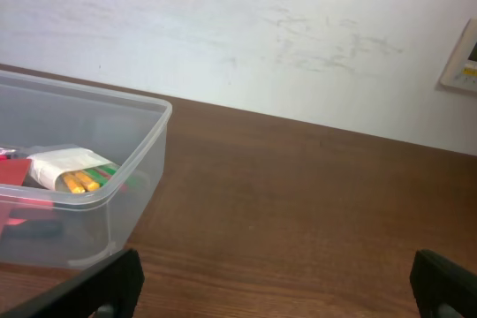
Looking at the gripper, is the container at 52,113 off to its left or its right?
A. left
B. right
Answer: A
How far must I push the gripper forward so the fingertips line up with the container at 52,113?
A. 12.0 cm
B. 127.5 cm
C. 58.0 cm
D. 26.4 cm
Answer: D
